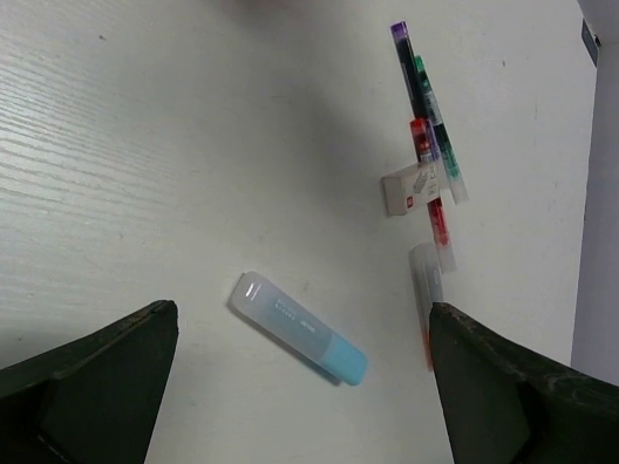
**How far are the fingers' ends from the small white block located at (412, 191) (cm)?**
22.8 cm

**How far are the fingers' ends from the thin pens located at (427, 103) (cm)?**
28.7 cm

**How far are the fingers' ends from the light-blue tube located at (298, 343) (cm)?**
13.3 cm

